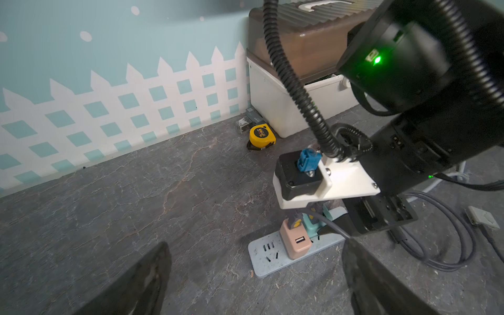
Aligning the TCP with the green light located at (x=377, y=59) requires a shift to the right.
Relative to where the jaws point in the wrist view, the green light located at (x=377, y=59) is 87 millimeters up.
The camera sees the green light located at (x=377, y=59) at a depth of 108 millimeters.
